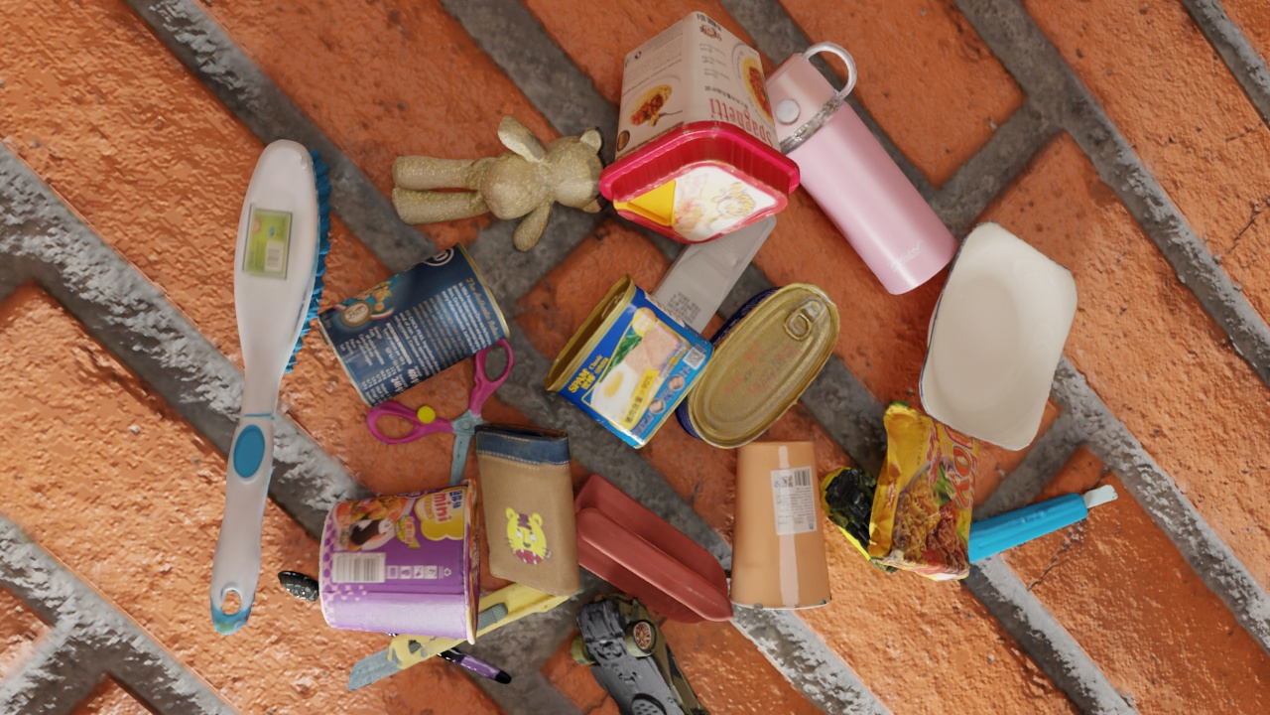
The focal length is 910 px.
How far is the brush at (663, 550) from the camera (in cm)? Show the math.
Edge pixels: (575, 508), (732, 617)
True span across the line of sight ≈ 14.2 cm
Apparent span = √((732 − 575)² + (617 − 508)²) = 191 px
Depth = focal length × true span ÷ apparent span = 910 × 14.2 ÷ 191 = 67.7 cm
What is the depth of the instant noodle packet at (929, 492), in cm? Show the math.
Edge pixels: (928, 415), (916, 572)
True span across the line of sight ≈ 12.5 cm
Apparent span = √((928 − 916)² + (572 − 415)²) = 157 px
Depth = focal length × true span ÷ apparent span = 910 × 12.5 ÷ 157 = 72.5 cm
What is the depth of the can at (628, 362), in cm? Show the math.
Edge pixels: (669, 313), (589, 415)
True span across the line of sight ≈ 9.6 cm
Apparent span = √((669 − 589)² + (415 − 313)²) = 130 px
Depth = focal length × true span ÷ apparent span = 910 × 9.6 ÷ 130 = 67.2 cm
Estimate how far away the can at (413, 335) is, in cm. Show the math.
Edge pixels: (341, 365), (490, 290)
True span across the line of sight ≈ 11.6 cm
Apparent span = √((490 − 341)² + (365 − 290)²) = 167 px
Depth = focal length × true span ÷ apparent span = 910 × 11.6 ÷ 167 = 63.2 cm
